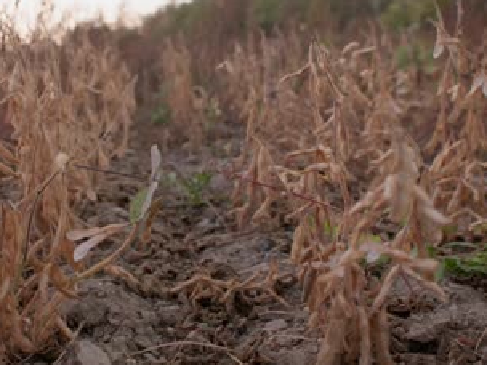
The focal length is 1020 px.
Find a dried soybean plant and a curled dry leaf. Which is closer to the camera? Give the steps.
Dried soybean plant: pixel (334, 208), depth ≈ 144.7 cm
Curled dry leaf: pixel (92, 239), depth ≈ 131.1 cm
Compare the depths: 131.1 < 144.7
Closer to the camera: curled dry leaf
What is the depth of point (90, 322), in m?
1.563
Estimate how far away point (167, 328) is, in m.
1.584
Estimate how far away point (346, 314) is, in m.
1.306
